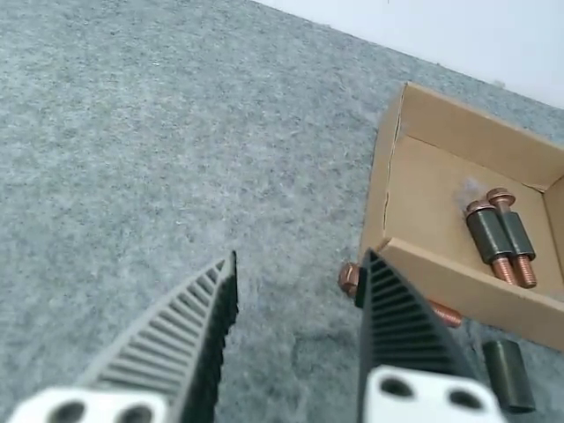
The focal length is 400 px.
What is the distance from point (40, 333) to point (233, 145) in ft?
0.515

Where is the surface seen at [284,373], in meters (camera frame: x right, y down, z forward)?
(0.001, 0.076, 0.186)

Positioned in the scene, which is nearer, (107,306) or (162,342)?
(162,342)

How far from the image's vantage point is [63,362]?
0.167 metres

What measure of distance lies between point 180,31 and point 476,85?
1.005 ft

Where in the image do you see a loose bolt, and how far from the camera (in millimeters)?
[350,278], 215 millimeters

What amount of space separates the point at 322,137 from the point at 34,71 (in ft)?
0.673

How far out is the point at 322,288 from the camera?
0.219m

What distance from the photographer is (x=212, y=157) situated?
0.261m

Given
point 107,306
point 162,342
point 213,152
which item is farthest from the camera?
point 213,152

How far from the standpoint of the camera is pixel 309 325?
0.204m

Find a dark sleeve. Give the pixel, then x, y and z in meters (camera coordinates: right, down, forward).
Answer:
(507, 374), at (0.118, 0.087, 0.209)

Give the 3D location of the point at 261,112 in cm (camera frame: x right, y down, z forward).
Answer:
(-1.6, -7.4, 30.3)

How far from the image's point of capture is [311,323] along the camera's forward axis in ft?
0.671

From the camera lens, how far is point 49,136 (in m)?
0.238

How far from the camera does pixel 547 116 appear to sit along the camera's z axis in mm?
422

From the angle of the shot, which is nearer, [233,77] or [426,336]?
[426,336]

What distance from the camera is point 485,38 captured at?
410 millimetres

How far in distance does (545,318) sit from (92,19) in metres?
0.378
